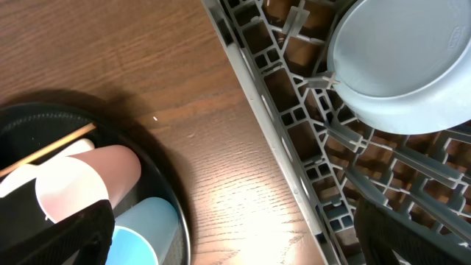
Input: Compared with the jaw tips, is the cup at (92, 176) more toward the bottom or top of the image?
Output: The cup at (92, 176) is nearer the top of the image than the jaw tips.
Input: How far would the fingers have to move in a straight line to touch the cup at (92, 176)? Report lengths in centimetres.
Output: The cup at (92, 176) is 18.7 cm away.
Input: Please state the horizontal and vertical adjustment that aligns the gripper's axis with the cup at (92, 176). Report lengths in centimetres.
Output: It's 13.5 cm to the left and 6.1 cm down.
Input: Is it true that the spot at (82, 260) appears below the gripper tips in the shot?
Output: Yes.
